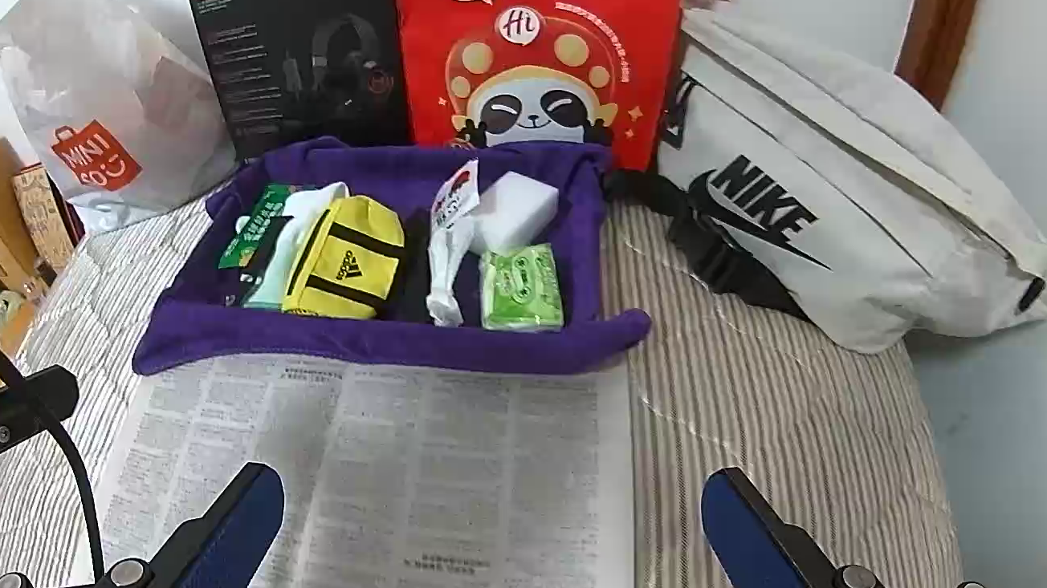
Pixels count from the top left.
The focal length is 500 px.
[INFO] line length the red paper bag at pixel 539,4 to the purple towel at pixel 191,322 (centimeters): 37
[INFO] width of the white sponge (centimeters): 6
